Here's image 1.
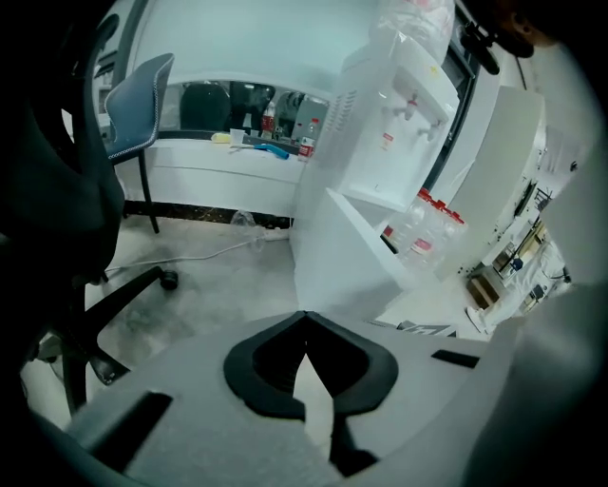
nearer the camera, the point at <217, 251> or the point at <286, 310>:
the point at <286, 310>
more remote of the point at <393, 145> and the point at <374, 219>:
the point at <374, 219>
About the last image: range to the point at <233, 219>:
62 centimeters
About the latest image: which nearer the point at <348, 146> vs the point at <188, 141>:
the point at <348, 146>
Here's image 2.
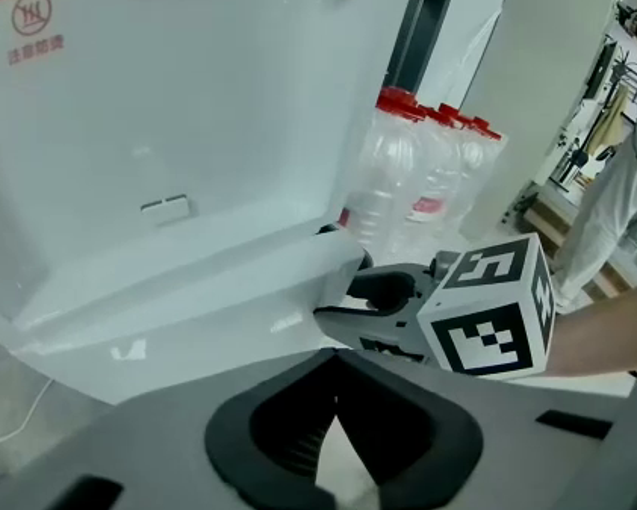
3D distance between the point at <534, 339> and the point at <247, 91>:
22 centimeters
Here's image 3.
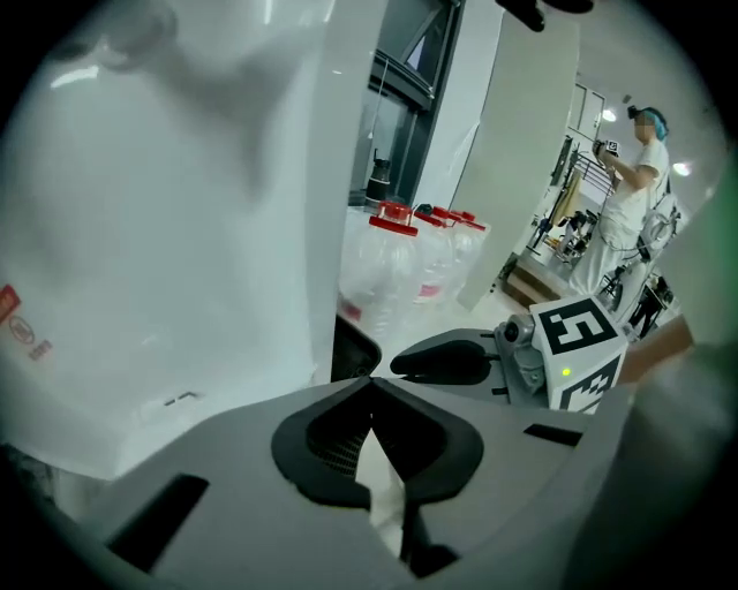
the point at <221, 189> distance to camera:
5 centimeters
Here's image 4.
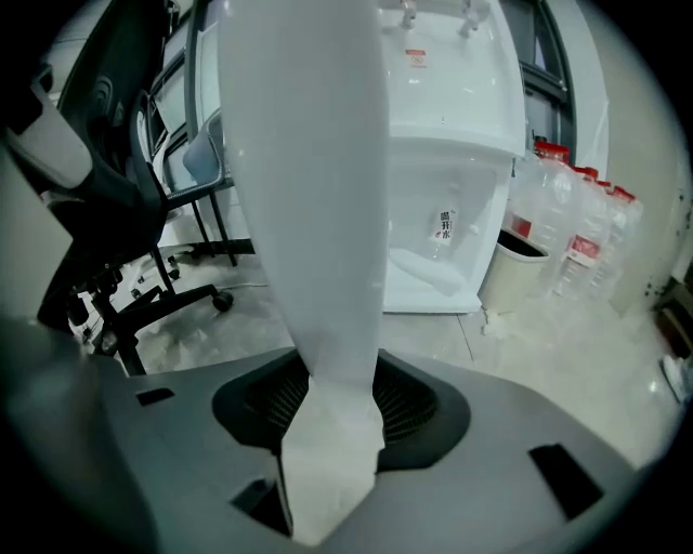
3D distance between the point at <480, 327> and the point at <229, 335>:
69 centimeters
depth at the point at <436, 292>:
40 centimeters
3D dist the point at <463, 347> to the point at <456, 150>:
41 centimeters
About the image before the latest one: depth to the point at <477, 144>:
64 centimeters
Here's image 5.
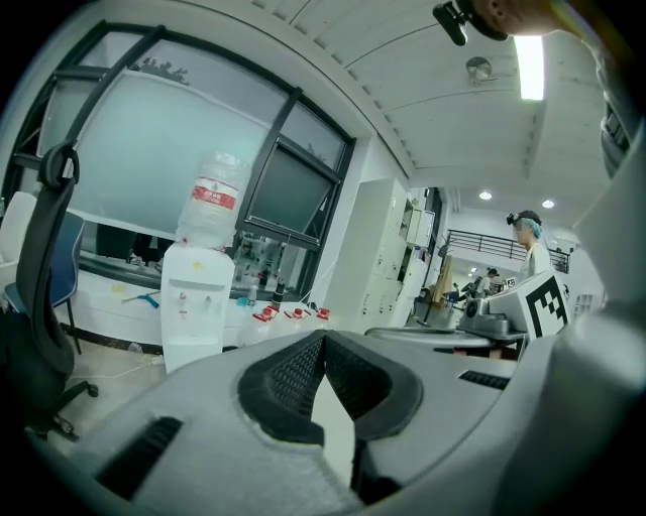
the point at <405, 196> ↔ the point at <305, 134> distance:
125 centimeters
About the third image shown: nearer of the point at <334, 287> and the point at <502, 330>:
the point at <334, 287>
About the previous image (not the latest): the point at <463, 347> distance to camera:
31 centimeters
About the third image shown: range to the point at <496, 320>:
99 centimeters
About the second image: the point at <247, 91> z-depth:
11 centimeters
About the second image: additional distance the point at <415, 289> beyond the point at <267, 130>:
6 centimeters
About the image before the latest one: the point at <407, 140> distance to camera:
21 centimeters
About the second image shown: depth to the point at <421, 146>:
44 centimeters
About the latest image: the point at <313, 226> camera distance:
173 centimeters
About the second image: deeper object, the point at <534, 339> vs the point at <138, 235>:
the point at <138, 235>
